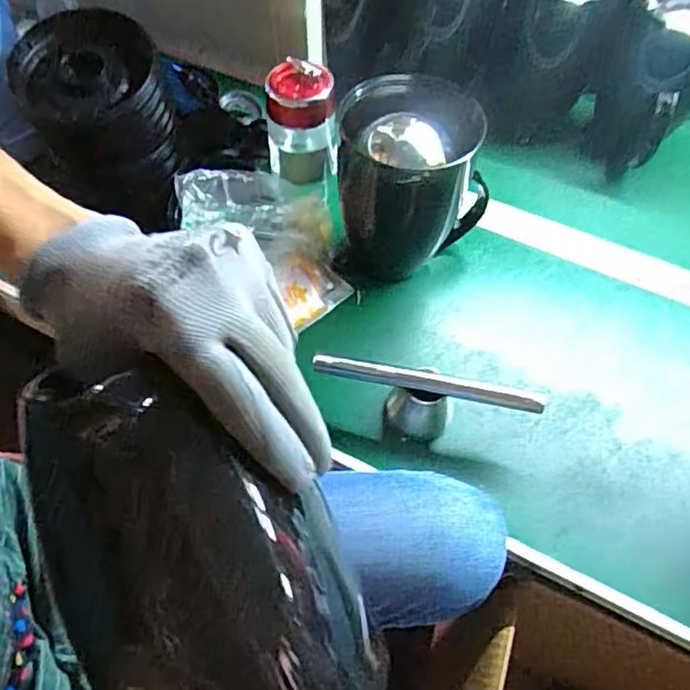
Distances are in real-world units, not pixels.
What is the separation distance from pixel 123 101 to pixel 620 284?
0.567 m

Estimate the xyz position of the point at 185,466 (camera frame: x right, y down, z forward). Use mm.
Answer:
(-64, 49, 246)

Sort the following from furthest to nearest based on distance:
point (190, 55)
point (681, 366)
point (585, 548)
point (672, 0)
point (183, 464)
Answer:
point (190, 55) → point (672, 0) → point (681, 366) → point (585, 548) → point (183, 464)

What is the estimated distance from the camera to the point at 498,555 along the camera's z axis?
1.447 feet

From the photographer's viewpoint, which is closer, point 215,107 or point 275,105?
point 275,105

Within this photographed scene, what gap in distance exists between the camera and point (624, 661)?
0.753 metres

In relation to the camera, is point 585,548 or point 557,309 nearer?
point 585,548

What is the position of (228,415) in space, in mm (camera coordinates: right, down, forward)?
(-45, 27, 235)

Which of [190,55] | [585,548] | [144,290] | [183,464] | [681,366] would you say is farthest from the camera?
[190,55]

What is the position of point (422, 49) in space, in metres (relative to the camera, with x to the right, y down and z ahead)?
(0.112, -0.428, 0.874)

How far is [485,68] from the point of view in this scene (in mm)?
853

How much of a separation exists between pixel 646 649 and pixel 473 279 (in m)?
0.492

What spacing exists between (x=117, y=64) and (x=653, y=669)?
90.6 cm

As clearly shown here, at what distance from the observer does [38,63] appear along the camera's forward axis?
1.966 ft

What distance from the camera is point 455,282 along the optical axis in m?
0.686

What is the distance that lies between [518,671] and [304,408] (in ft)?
2.334

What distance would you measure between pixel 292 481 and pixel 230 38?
0.697 metres

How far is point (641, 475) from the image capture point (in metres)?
0.569

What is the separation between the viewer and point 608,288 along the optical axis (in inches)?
26.85

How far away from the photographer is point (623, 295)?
0.681 meters

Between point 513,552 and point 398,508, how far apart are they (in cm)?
15.4

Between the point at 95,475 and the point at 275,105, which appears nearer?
the point at 95,475

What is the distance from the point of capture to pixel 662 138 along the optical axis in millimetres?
734
